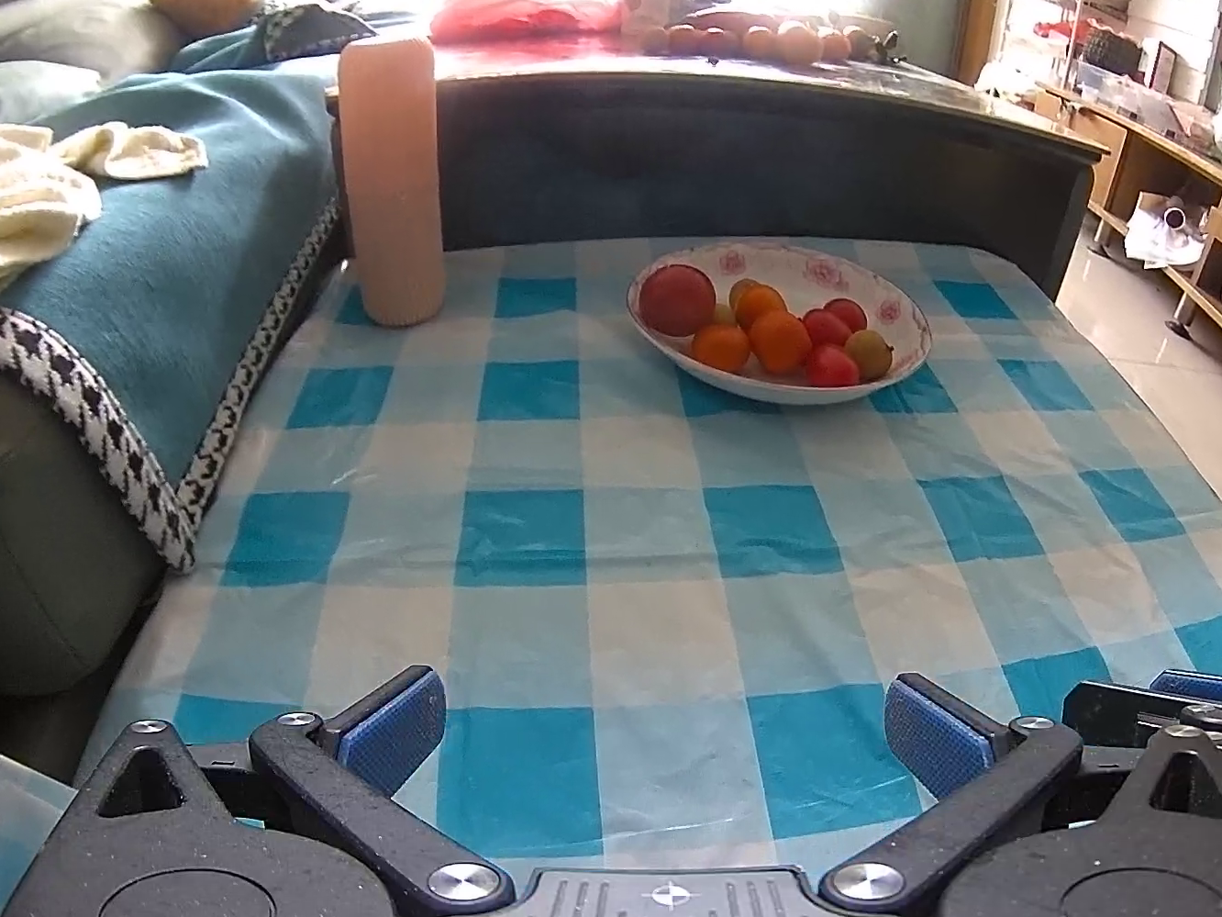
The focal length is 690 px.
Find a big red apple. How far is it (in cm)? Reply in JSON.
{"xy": [676, 300], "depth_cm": 36.1}
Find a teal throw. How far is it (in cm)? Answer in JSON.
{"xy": [149, 267], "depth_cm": 22.4}
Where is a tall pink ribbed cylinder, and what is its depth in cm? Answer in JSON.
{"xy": [394, 176], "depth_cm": 33.7}
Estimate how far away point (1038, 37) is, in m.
1.62
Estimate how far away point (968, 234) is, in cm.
52.8
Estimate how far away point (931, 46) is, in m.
2.27
